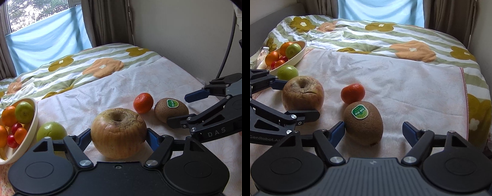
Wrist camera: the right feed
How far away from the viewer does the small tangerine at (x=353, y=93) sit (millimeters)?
about 187 mm

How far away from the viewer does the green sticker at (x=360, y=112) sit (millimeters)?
about 154 mm

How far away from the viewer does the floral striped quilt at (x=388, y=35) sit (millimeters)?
about 850 mm

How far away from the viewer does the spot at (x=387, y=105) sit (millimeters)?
about 202 mm

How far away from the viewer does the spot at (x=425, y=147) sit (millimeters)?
about 70 mm

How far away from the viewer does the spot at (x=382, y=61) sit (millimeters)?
about 289 mm

